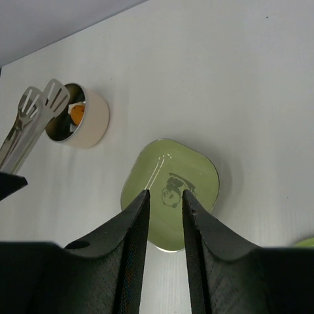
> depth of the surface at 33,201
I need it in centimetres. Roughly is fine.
58
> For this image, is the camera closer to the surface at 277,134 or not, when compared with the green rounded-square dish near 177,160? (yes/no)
Yes
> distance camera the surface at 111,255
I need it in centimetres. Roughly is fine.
6
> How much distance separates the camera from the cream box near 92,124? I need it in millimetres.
464
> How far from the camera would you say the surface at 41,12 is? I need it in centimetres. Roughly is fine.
59
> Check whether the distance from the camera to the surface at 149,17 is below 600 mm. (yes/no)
Yes
